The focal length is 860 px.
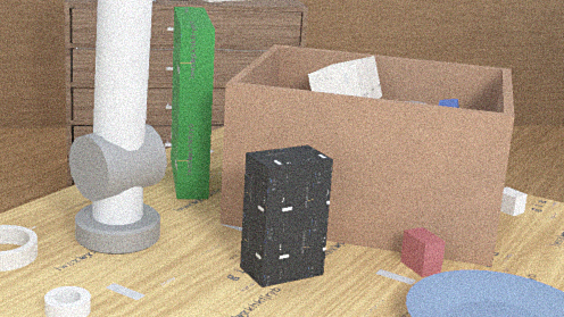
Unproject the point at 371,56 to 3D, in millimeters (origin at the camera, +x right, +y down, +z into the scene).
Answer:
(151, -174, 1469)

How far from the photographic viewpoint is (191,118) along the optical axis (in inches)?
53.09

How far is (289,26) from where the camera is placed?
2.914 m

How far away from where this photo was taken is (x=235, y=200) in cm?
129.2

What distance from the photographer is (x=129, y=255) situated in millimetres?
1190

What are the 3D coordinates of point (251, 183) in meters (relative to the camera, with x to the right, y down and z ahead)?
(-0.039, 0.032, 1.116)

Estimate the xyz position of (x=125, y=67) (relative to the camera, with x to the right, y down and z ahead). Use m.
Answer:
(-0.204, -0.119, 1.119)

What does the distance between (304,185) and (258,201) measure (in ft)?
0.202

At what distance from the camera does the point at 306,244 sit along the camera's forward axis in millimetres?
1140

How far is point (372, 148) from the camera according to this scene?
1.218 meters

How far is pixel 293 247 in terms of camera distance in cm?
113.1

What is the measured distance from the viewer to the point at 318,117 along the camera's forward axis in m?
1.222

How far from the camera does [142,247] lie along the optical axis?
1.199 metres
